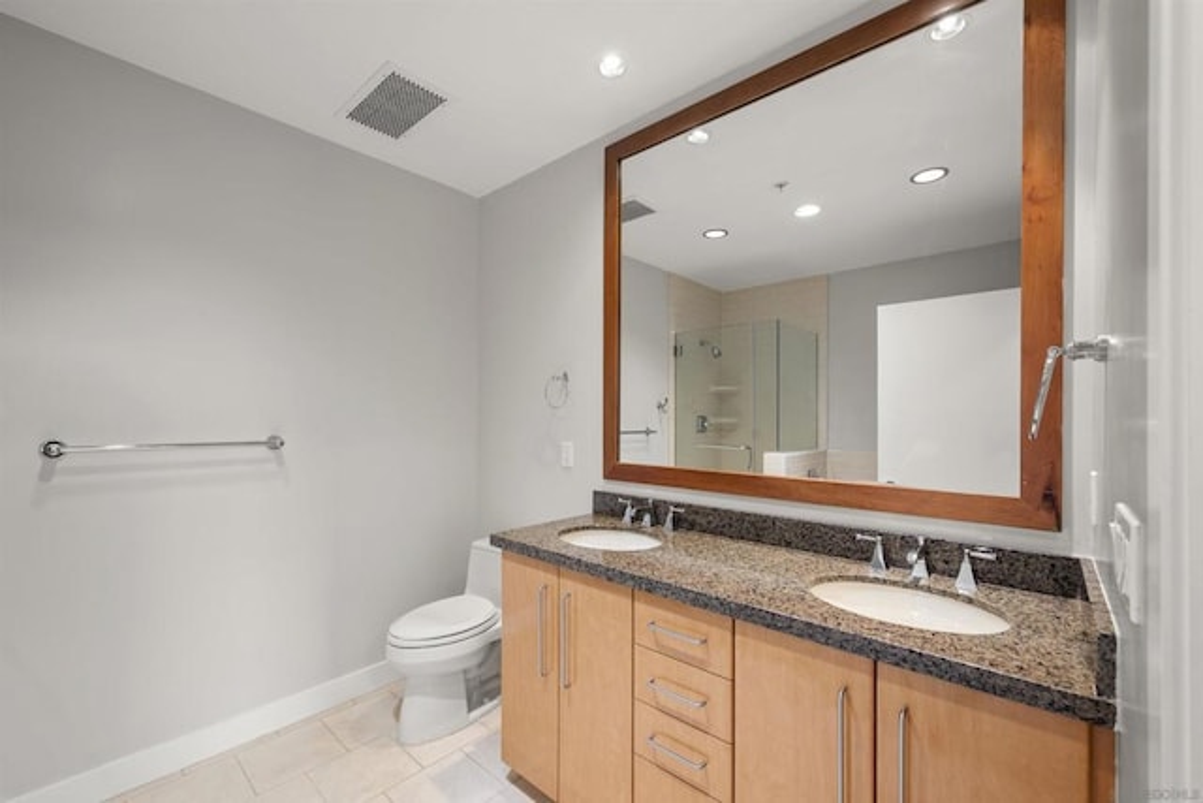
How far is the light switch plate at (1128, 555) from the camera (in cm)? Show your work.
Edge pixels: (1123, 502), (1134, 624)
Actual size ≈ 14.1 cm
Size in pixels = √((1134 − 1123)² + (624 − 502)²) = 122 px
Focal length ≈ 500 px
Distance from the camera = focal length × actual size ÷ size in pixels = 500 × 14.1 ÷ 122 = 57.8 cm
